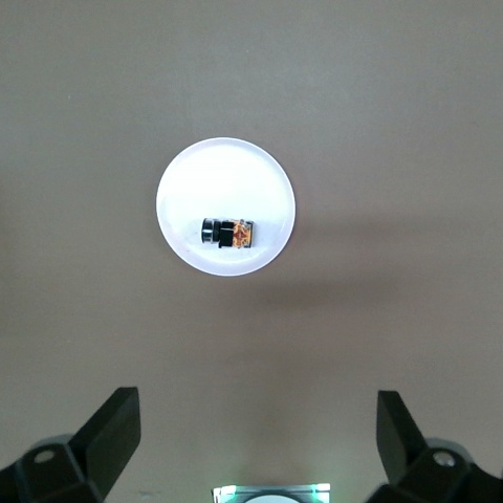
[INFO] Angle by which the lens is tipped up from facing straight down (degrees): 15 degrees
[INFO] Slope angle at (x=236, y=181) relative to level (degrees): 2 degrees
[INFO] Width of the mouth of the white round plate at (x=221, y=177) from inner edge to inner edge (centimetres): 17 centimetres
